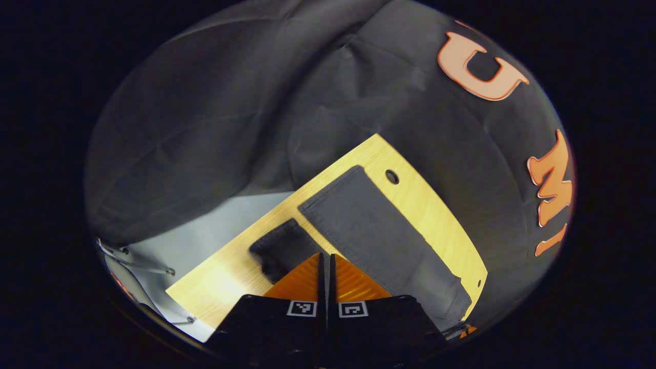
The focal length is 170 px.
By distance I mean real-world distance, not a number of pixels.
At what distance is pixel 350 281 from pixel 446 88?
54.1cm

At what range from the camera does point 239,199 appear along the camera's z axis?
3.109 feet

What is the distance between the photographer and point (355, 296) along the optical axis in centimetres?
7.3

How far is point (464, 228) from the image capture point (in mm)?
477

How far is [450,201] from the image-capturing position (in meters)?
0.477

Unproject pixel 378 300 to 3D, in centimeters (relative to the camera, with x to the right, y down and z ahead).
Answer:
(2.6, 6.5, 6.1)

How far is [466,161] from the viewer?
363 mm

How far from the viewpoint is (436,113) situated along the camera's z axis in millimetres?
359

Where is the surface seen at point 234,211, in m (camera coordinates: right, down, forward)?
(-0.586, 0.176, 0.909)

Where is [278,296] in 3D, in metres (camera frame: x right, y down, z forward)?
(-0.028, 0.071, 0.071)

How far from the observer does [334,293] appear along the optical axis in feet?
0.250

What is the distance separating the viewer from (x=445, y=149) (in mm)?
404

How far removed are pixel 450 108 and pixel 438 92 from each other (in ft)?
0.211

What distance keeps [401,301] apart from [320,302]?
0.142ft

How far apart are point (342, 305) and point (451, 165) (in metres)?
0.547

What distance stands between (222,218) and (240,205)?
15.6 centimetres

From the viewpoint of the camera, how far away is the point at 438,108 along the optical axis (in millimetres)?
345

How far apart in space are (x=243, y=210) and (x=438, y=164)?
105.3 centimetres
